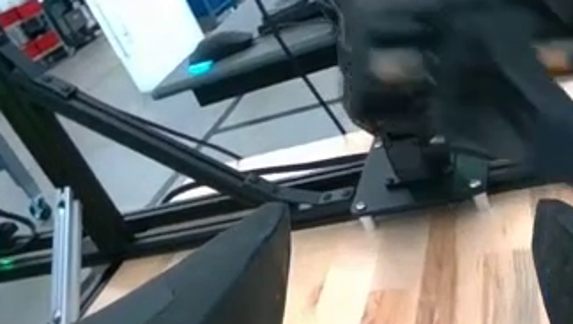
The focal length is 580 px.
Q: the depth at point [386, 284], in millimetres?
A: ~460 millimetres
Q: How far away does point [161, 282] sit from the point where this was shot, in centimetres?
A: ~7.5 centimetres
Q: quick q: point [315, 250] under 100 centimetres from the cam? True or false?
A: True
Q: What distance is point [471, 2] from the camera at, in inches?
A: ~8.0 inches
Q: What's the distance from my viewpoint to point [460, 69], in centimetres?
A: ~21.4 centimetres
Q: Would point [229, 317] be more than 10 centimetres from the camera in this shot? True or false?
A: False
